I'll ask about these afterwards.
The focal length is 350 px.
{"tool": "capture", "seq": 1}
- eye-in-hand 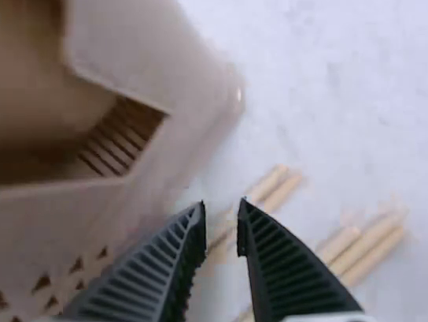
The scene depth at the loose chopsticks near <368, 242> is fifteen centimetres.
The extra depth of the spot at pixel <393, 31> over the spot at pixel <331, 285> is six centimetres.
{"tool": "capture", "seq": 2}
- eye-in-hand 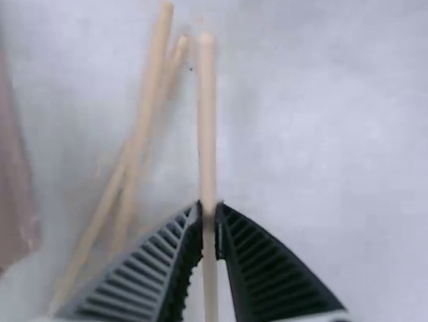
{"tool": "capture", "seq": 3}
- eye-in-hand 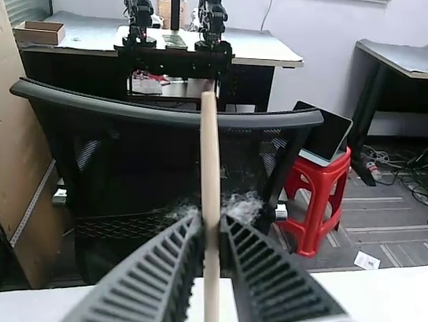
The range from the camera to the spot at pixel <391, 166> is two hundred thirty-one centimetres.
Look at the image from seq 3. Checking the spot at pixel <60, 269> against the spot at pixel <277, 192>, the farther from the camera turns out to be the spot at pixel <60, 269>.
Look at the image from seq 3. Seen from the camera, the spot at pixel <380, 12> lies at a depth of two hundred eight centimetres.
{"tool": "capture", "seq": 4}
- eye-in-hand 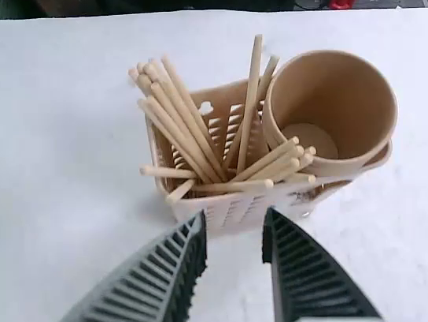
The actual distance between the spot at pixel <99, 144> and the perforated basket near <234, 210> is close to twenty centimetres.
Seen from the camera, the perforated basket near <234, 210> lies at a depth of twenty-six centimetres.
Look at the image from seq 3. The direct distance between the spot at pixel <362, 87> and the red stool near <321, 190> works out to one hundred twenty-one centimetres.
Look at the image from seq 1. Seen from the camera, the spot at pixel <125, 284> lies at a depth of nine centimetres.
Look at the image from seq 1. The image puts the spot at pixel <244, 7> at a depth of sixteen centimetres.
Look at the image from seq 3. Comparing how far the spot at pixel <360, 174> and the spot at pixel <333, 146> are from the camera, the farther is the spot at pixel <360, 174>.
